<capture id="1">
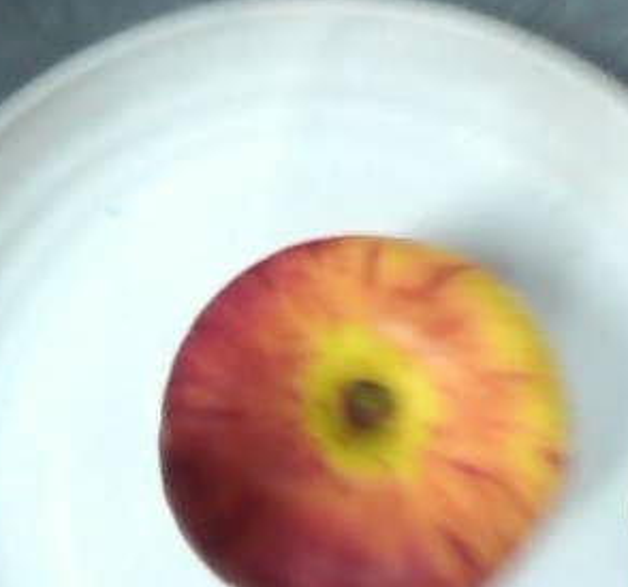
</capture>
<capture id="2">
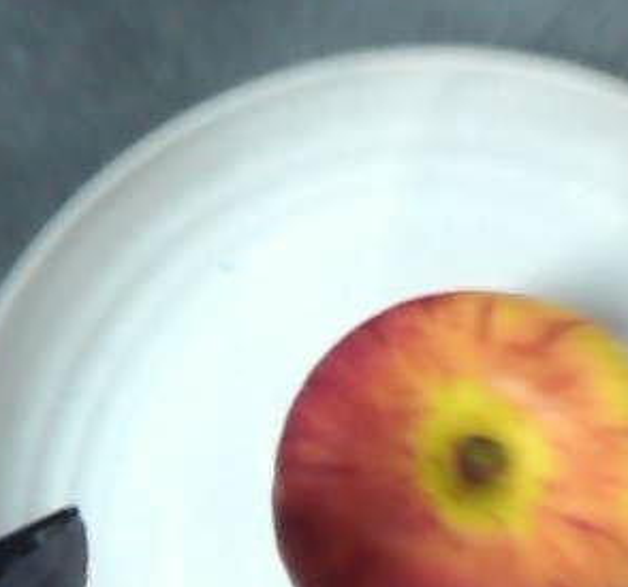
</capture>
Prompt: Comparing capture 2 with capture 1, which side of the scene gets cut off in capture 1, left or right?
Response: Left

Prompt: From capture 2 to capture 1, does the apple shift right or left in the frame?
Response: Left

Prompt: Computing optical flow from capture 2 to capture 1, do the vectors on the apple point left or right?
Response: Left

